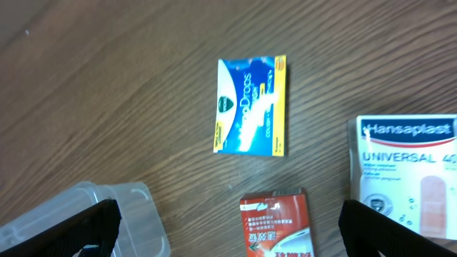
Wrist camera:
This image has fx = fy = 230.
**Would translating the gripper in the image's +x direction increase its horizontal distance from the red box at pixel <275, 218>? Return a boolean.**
false

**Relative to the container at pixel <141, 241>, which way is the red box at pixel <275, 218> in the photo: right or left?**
right

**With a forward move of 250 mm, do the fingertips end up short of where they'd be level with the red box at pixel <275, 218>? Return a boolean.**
false

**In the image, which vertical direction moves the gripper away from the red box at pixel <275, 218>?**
up

